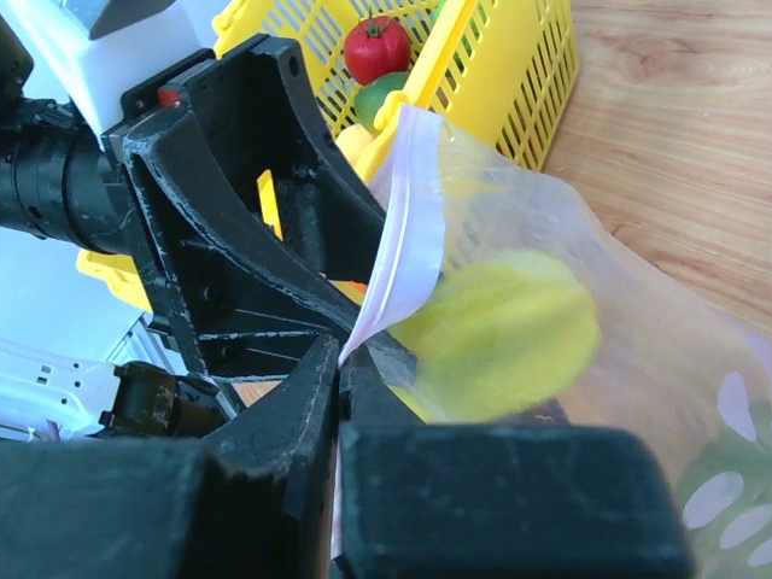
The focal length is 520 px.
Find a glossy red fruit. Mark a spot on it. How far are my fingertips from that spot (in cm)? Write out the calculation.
Where the fingertips would meet: at (341, 349), depth ≈ 14.9 cm
Glossy red fruit: at (376, 45), depth ≈ 57.3 cm
Ahead = object depth - fingertip depth = 57.3 - 14.9 = 42.4 cm
Right of the fingertips ≈ 2.2 cm
Down from the fingertips ≈ -28.6 cm
Distance = √(ahead² + right² + down²) = √(42.4² + 2.2² + (-28.6)²) = 51.2 cm
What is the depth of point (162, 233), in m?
0.15
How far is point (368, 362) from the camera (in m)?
0.12
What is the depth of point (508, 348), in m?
0.16
